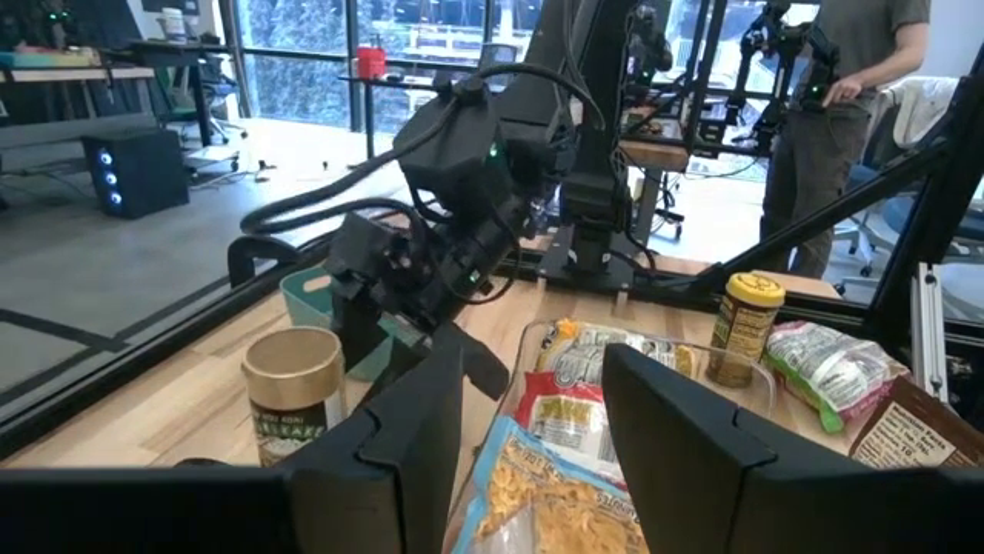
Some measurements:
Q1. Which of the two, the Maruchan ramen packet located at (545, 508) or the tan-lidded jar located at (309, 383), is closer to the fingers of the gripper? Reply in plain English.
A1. The Maruchan ramen packet is nearest.

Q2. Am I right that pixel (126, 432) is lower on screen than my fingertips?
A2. Yes.

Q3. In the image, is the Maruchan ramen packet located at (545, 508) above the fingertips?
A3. No.

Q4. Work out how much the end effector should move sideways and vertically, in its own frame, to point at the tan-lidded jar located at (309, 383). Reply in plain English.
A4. You'd move 10.6 cm left and 8.1 cm down.

